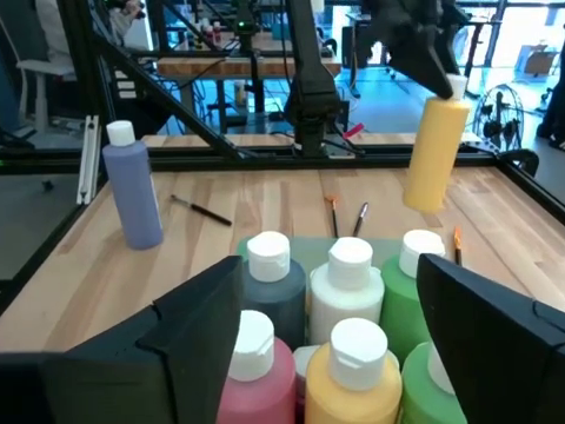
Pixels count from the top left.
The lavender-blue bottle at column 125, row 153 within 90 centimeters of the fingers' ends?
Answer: yes
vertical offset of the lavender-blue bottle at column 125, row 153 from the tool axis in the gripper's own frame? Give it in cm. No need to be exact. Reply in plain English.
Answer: Go 4 centimeters down.
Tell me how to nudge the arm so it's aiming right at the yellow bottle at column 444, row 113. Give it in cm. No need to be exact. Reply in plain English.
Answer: Approximately 15 centimeters right and 0 centimeters up.
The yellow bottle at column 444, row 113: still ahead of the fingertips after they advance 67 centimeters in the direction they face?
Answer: no
